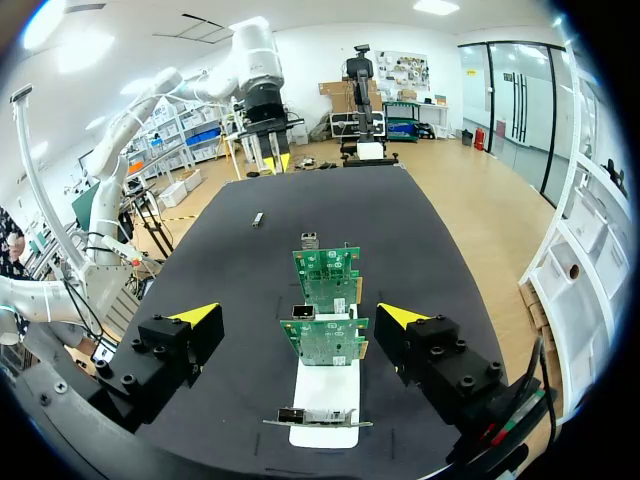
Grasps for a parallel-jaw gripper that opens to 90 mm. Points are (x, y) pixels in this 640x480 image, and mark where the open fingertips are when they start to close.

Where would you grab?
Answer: [[274, 334], [376, 324]]

